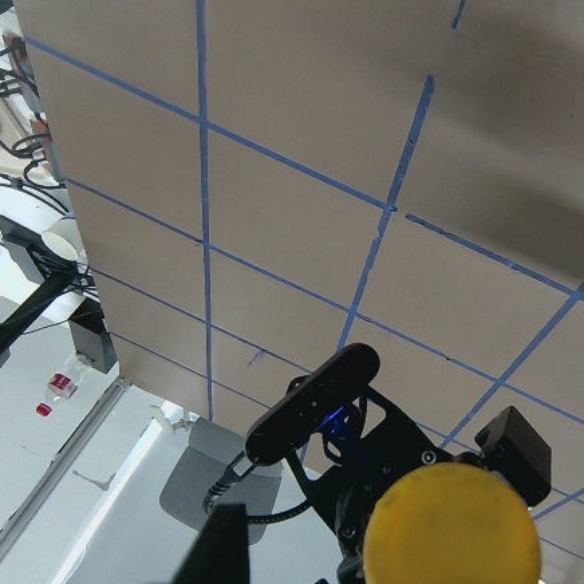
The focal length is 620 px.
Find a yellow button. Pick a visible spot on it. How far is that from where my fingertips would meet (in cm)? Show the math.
Where the fingertips would meet: at (432, 513), depth ~ 16.0 cm
Yellow button: at (452, 543), depth ~ 21.0 cm
Forward = object depth - fingertip depth = 21.0 - 16.0 = 5.0 cm
Right of the fingertips ~ 1.0 cm
Down from the fingertips ~ 2.8 cm
Distance = sqrt(forward**2 + right**2 + down**2) = sqrt(5.0**2 + 1.0**2 + 2.8**2) = 5.8 cm
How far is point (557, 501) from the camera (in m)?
1.141
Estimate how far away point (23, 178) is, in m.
1.319
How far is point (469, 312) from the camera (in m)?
0.818
